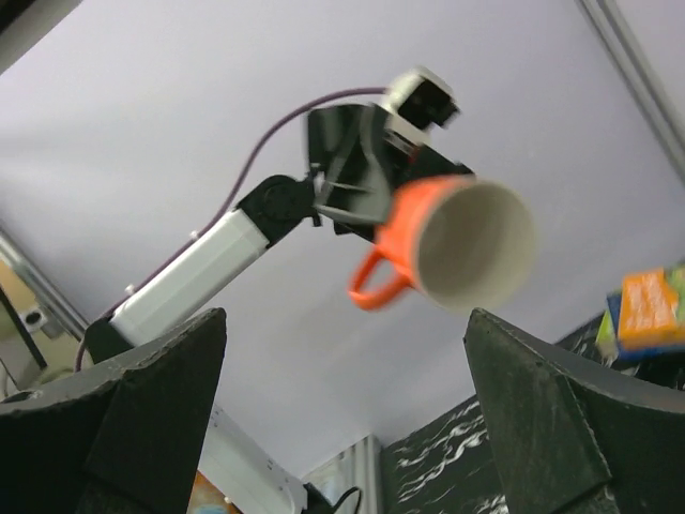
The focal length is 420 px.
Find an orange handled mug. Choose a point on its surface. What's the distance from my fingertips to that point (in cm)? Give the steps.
Where the fingertips would meet: pixel (341, 316), depth ≈ 14.9 cm
Orange handled mug: pixel (457, 235), depth ≈ 29.2 cm
Ahead = object depth - fingertip depth = 29.2 - 14.9 = 14.3 cm
Right of the fingertips ≈ 7.9 cm
Down from the fingertips ≈ -3.8 cm
Total distance = sqrt(ahead^2 + right^2 + down^2) = sqrt(14.3^2 + 7.9^2 + (-3.8)^2) = 16.8 cm
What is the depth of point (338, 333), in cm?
78.7
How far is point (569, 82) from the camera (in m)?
0.675
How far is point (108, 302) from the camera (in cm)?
79.3
